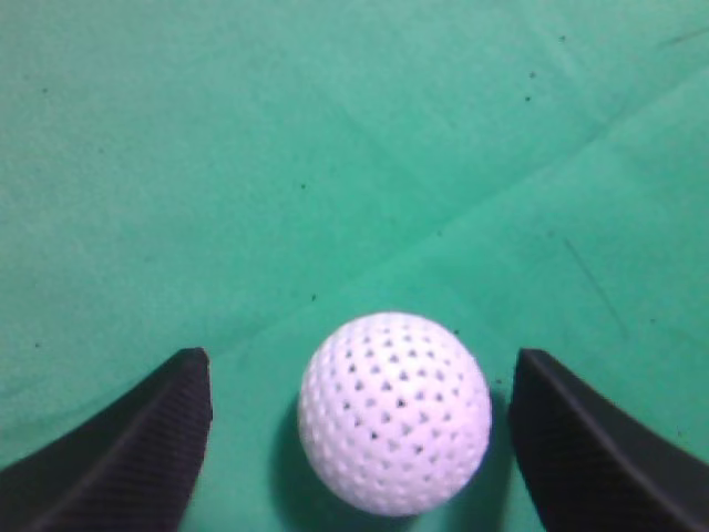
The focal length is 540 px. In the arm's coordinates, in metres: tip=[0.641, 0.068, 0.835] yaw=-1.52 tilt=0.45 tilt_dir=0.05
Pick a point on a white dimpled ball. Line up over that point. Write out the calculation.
White dimpled ball: pixel (394, 416)
Going straight down, the gripper lands at: (364, 390)
Gap right in the picture ≈ 0.005 m
Gap up in the picture ≈ 0.000 m
Picture right, in the arm's axes = (cos(yaw), sin(yaw)) = (cos(-1.52), sin(-1.52)) = (0.051, -0.999)
Picture up, in the arm's axes = (-sin(yaw), cos(yaw)) = (0.999, 0.051)
Move = gap right × picture right + gap up × picture up = 0.005 × (0.051, -0.999) + 0.000 × (0.999, 0.051) = (0.000, -0.005) m
Goal = tip + move = (0.641, 0.068) + (0.000, -0.005) = (0.641, 0.063) m
Distance to move = √(0.000² + (-0.005)²) = 0.005 m
Lined up to begin with (within 0.02 m)? 0.005 < 0.02, so yes
